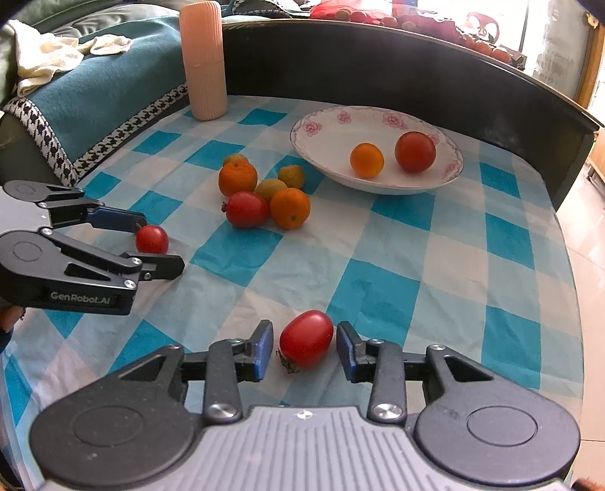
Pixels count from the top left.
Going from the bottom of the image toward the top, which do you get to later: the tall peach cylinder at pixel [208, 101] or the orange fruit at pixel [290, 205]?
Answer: the tall peach cylinder
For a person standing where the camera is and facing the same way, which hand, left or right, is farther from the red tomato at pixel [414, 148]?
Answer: left
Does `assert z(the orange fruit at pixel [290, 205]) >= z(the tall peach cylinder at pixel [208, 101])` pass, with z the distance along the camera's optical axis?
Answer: no
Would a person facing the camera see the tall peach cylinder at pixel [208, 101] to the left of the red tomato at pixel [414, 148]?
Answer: no
